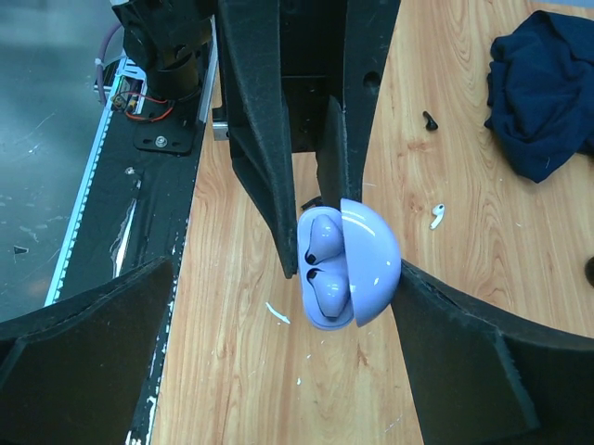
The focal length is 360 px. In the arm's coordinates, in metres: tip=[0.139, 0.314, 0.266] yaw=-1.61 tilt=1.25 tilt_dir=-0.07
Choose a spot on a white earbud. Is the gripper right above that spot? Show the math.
White earbud: pixel (327, 243)
Spot straight below the gripper: (258, 327)
Gap right in the image ≈ 0.016 m
Gap up in the image ≈ 0.005 m
Image right, in the arm's axes = (cos(yaw), sin(yaw)) = (cos(-1.61), sin(-1.61)) = (-0.039, -0.999)
Image up, in the arm's axes = (-sin(yaw), cos(yaw)) = (0.999, -0.039)
Move = gap right * image right + gap up * image up = 0.016 * (-0.039, -0.999) + 0.005 * (0.999, -0.039) = (0.004, -0.016) m
Target = tip + move = (0.139, 0.314) + (0.004, -0.016) = (0.143, 0.298) m
Length of the move = sqrt(0.004^2 + (-0.016)^2) = 0.016 m
Lined up (within 0.02 m)? 0.016 < 0.02, so yes
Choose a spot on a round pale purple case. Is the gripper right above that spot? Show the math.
Round pale purple case: pixel (369, 260)
Spot straight below the gripper: (258, 327)
Gap right in the image ≈ 0.029 m
Gap up in the image ≈ -0.003 m
Image right, in the arm's axes = (cos(yaw), sin(yaw)) = (cos(-1.61), sin(-1.61)) = (-0.039, -0.999)
Image up, in the arm's axes = (-sin(yaw), cos(yaw)) = (0.999, -0.039)
Move = gap right * image right + gap up * image up = 0.029 * (-0.039, -0.999) + (-0.003) * (0.999, -0.039) = (-0.004, -0.029) m
Target = tip + move = (0.139, 0.314) + (-0.004, -0.029) = (0.135, 0.285) m
Length of the move = sqrt((-0.004)^2 + (-0.029)^2) = 0.029 m
Lined up (within 0.02 m)? 0.029 >= 0.02, so no
